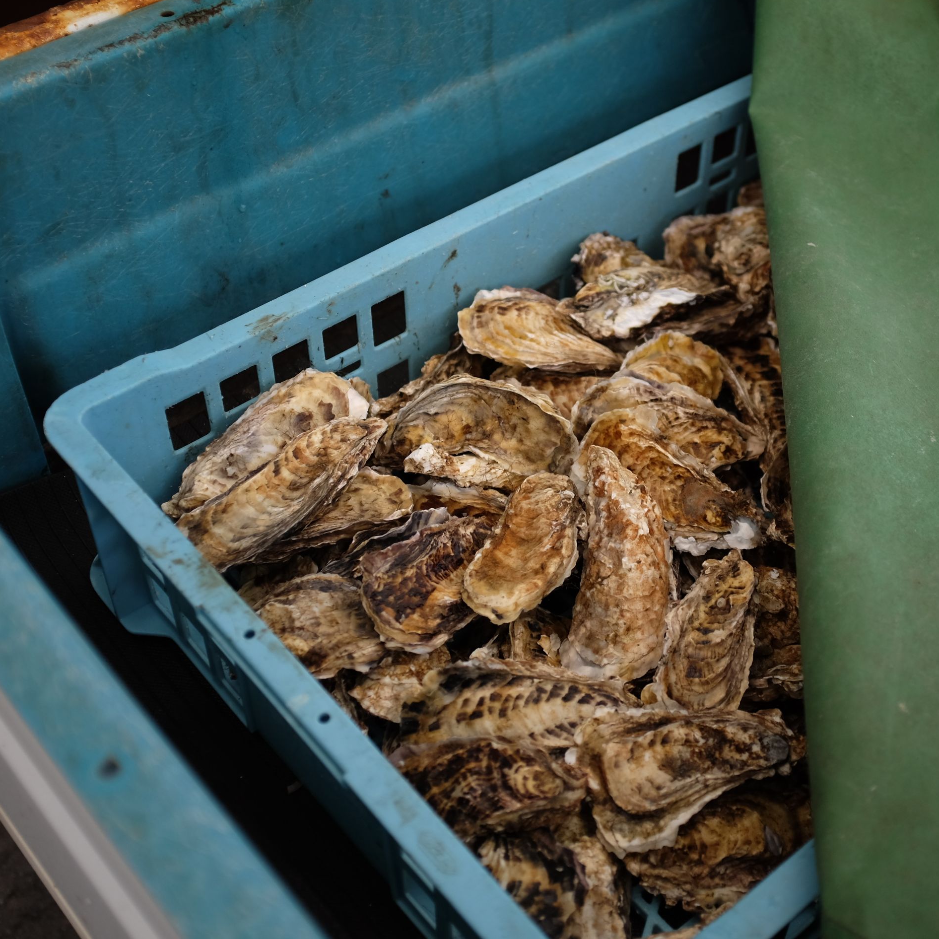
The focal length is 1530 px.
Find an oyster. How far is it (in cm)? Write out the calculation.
Pixel: (508, 704)
Endpoints: (401, 707), (634, 701)
Apparent span = sqrt((634 - 401)**2 + (707 - 701)**2) = 233 px
Real span ~ 11.5 cm
Depth = focal length * real span / apparent span = 1530 * 11.5 / 233 = 75.5 cm
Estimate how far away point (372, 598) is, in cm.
78.3
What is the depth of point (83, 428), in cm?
75.9
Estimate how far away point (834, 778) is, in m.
0.653
